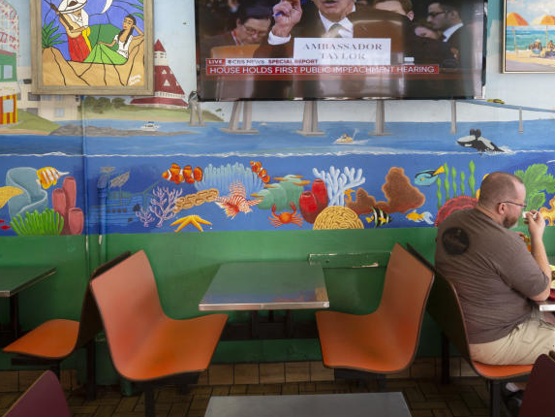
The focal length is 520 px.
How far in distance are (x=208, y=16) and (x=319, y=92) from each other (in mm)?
845

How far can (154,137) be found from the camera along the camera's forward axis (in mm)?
3548

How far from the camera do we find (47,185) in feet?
11.9

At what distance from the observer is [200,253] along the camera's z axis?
11.9 ft

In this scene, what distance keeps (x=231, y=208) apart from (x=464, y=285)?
1.61 metres

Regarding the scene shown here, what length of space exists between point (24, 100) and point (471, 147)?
301cm

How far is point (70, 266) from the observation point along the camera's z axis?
3664 millimetres

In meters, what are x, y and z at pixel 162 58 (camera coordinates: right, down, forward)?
(-0.76, -0.99, 3.51)

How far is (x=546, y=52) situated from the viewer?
3.38m

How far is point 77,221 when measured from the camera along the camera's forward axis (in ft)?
11.9

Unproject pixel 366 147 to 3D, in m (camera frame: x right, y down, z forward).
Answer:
(0.61, -0.41, 3.52)

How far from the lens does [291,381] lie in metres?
3.67

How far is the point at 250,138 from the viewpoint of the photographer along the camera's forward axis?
3527mm

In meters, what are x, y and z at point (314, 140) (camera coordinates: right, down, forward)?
(0.25, -0.47, 3.53)

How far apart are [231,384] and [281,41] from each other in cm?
233

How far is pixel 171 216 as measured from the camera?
3.60 meters

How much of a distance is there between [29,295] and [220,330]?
55.1 inches

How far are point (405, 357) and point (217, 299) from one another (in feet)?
3.34
